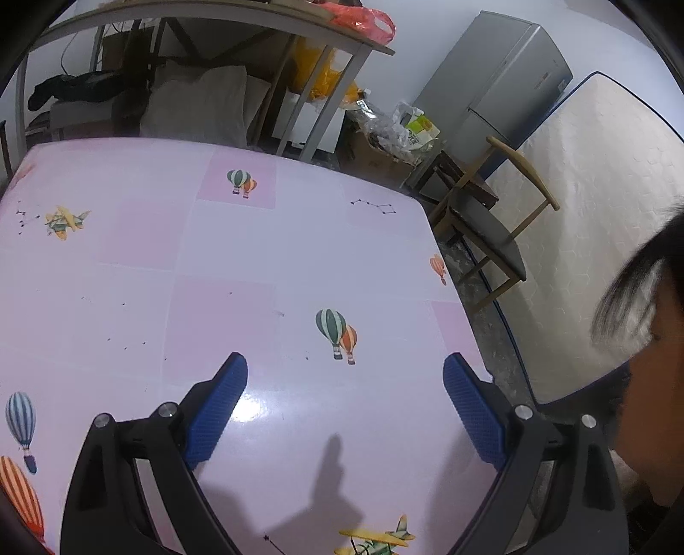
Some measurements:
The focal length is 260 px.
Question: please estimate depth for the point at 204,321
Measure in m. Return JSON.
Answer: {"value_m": 0.184}

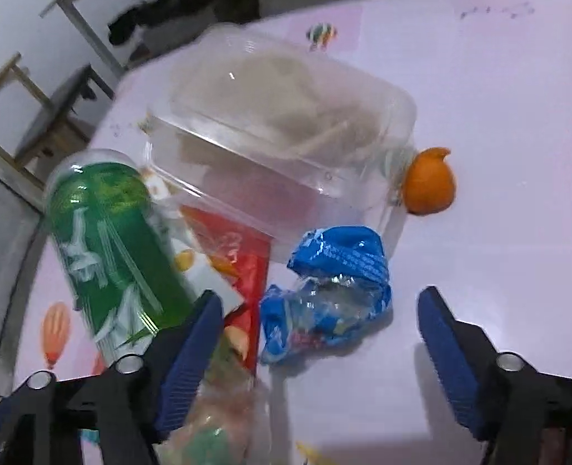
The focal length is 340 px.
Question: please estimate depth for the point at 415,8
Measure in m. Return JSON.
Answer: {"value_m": 0.284}

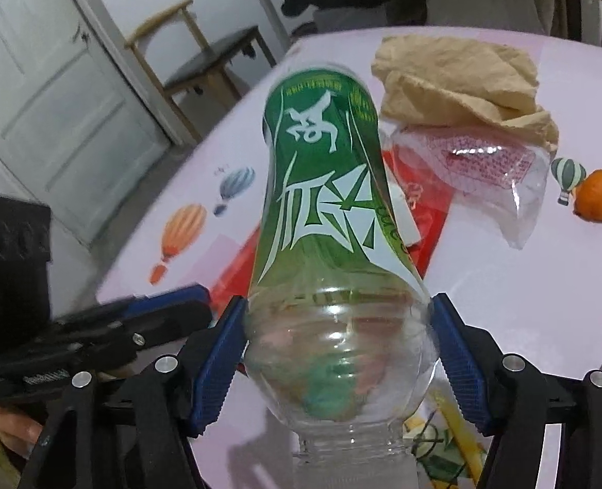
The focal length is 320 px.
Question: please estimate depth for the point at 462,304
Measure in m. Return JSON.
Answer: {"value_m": 0.156}

